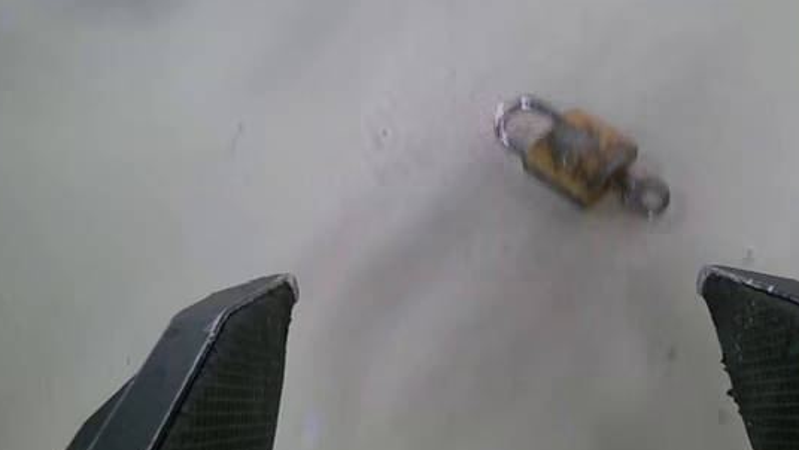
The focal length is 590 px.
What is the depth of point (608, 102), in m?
0.158
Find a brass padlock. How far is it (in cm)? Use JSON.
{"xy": [580, 157], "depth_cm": 15.1}
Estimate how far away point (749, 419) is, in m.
0.088
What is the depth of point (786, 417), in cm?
7.8
